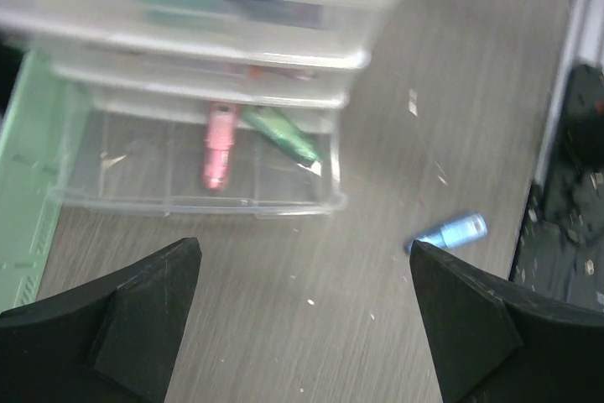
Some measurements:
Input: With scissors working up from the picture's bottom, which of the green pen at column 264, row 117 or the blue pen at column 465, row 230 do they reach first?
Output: the blue pen
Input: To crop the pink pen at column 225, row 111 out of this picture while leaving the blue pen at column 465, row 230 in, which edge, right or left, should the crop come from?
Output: left
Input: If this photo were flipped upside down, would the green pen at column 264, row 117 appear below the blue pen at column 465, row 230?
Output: yes
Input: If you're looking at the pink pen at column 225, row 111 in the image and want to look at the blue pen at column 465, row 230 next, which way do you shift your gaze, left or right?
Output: right
